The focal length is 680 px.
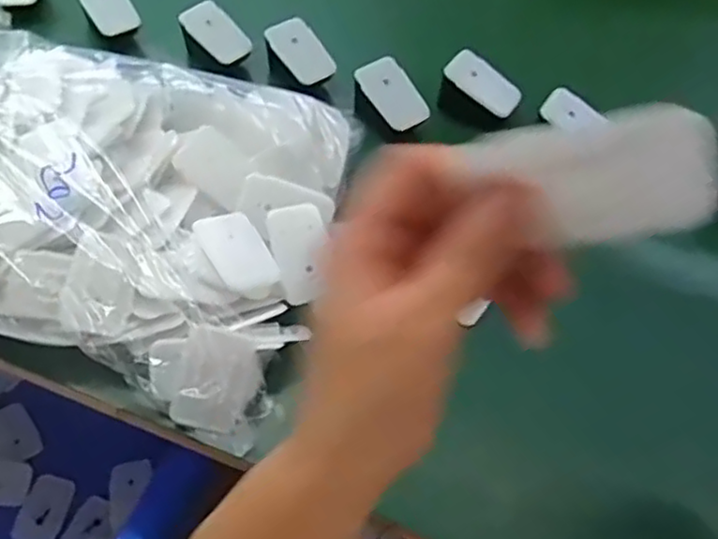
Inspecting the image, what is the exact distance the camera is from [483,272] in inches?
9.21

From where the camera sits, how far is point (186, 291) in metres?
0.429

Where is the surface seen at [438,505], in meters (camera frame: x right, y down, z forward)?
(0.059, 0.188, 0.540)

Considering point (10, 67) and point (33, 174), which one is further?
point (10, 67)

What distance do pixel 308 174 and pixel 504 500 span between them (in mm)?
283

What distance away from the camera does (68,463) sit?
25.49 inches

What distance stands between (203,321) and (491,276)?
242 mm

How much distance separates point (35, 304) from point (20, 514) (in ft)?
0.998

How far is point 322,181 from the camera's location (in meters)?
0.513

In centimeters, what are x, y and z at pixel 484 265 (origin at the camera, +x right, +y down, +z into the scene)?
(3.9, 0.0, 23.4)

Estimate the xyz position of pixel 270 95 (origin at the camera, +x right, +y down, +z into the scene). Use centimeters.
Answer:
(-7.3, -13.6, 54.3)

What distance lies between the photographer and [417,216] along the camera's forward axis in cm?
23.5

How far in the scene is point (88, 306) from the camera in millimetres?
427

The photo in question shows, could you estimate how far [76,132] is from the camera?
1.574 ft

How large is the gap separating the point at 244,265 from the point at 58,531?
35.5 centimetres

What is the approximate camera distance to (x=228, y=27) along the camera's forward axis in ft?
2.150

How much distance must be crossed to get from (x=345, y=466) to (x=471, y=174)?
0.111 m

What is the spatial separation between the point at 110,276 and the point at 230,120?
0.160 m

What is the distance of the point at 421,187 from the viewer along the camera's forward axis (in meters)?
0.230
